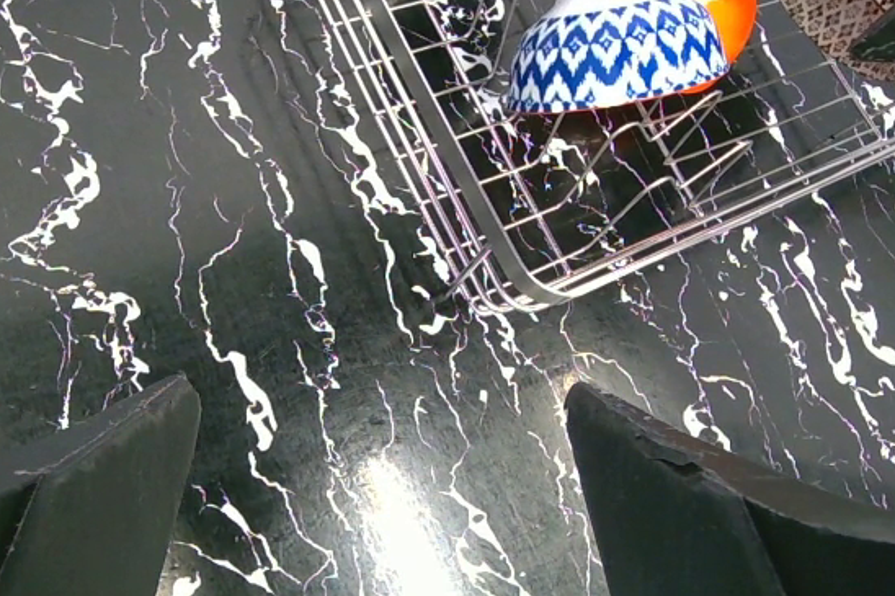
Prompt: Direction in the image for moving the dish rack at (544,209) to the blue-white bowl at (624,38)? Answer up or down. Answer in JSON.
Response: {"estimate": "up"}

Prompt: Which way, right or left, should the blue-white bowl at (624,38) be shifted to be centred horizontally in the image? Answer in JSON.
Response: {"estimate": "left"}

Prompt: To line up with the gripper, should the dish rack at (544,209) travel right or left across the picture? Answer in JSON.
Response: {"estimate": "left"}

